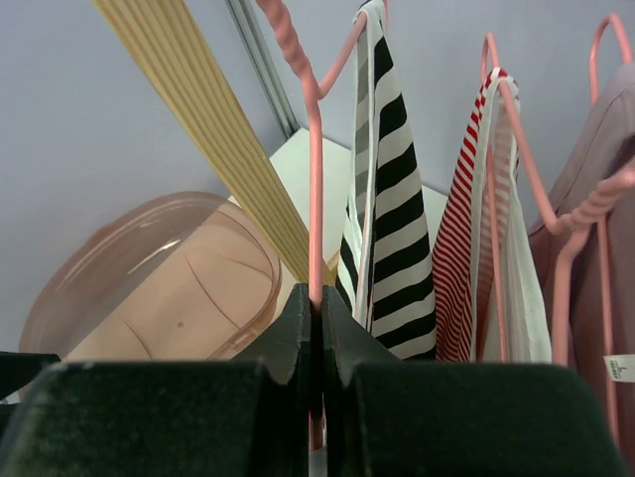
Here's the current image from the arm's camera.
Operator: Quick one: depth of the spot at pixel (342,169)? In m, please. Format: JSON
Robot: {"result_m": 0.787}
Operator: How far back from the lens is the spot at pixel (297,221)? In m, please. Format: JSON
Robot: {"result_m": 0.454}
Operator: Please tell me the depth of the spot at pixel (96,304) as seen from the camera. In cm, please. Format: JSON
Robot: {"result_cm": 71.5}
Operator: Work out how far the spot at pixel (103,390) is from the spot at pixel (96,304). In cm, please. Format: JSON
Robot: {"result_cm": 79.7}
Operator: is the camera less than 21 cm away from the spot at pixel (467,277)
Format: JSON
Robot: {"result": false}
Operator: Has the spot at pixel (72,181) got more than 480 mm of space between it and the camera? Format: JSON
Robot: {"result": true}
